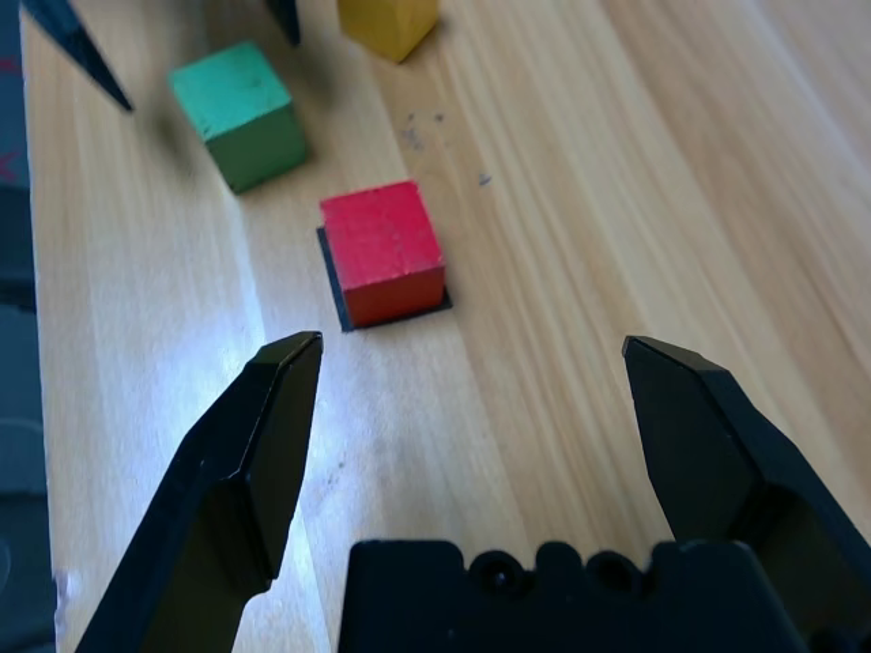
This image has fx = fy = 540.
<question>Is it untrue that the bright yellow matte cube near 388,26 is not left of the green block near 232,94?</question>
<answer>no</answer>
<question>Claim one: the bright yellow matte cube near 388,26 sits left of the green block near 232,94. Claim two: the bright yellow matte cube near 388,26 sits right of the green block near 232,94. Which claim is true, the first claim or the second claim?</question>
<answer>the second claim</answer>
